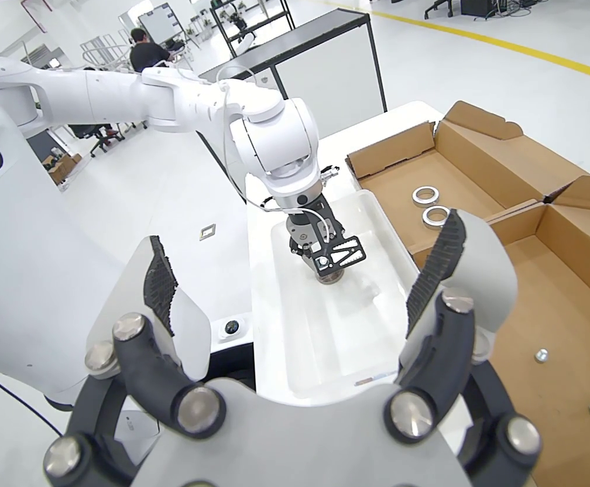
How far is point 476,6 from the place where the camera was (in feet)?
8.66

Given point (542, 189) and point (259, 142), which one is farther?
point (542, 189)

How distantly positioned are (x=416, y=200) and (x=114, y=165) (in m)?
4.60

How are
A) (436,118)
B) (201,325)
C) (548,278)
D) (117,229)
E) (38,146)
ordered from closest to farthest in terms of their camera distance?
(548,278) → (201,325) → (436,118) → (117,229) → (38,146)

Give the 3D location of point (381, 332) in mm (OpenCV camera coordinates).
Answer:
(126, 134, 425)

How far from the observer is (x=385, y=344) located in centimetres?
41.1

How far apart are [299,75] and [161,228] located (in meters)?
1.77

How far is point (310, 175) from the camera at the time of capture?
37.7 cm

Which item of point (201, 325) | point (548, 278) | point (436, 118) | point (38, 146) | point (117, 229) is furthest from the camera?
point (38, 146)

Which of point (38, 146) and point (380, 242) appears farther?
point (38, 146)

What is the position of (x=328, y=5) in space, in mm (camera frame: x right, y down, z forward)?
(550, -4269, 4598)

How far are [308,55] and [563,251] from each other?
3.100 feet

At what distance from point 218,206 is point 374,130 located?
1.59m

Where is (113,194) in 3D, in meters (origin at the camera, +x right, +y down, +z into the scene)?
(-2.102, -0.558, 3.252)

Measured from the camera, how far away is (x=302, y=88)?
3.303 ft

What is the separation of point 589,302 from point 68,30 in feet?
25.51

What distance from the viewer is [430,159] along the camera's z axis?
2.039ft

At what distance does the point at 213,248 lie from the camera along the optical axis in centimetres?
184.0

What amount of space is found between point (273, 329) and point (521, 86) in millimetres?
2335

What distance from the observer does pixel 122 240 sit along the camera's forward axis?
2409mm

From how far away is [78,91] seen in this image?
402 millimetres

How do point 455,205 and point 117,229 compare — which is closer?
point 455,205

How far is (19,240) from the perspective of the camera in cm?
34.0
